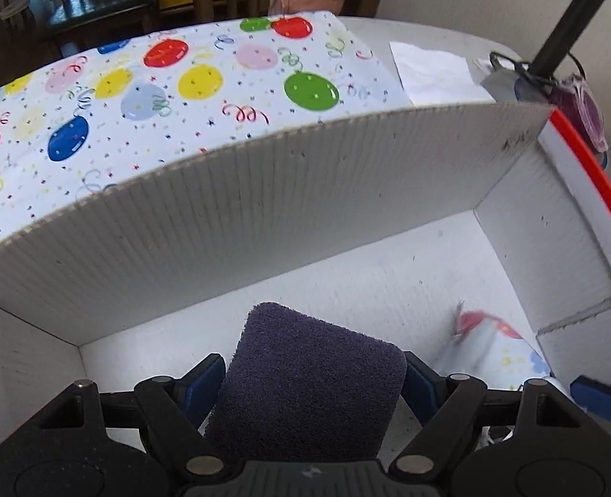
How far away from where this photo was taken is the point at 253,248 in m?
0.159

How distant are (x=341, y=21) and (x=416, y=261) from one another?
0.919 feet

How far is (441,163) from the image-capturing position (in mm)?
159

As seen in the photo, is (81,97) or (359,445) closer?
(359,445)

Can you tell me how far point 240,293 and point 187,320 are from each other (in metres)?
0.032

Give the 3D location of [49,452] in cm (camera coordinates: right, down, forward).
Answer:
(-5.2, 3.9, 4.9)

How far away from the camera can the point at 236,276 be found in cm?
17.6

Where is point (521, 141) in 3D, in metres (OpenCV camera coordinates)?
(0.118, -0.060, 0.164)

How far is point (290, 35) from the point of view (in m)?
0.300

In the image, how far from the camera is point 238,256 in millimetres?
158

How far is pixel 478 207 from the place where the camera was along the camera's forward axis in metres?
0.226

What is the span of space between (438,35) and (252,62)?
0.760ft

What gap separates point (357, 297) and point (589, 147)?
0.239 meters

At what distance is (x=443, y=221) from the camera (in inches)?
8.85

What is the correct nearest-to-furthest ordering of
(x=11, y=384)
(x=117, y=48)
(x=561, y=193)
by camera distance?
(x=11, y=384) < (x=561, y=193) < (x=117, y=48)

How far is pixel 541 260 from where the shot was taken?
7.18 inches

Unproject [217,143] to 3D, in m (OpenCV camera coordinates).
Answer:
(-0.061, -0.073, 0.235)

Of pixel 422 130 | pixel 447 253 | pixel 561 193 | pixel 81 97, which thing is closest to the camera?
pixel 422 130

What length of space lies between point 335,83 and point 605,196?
0.723 feet

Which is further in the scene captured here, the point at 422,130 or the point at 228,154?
the point at 422,130

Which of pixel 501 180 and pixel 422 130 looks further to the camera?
pixel 501 180

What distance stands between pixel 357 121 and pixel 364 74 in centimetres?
20.7

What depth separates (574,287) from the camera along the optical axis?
0.522ft
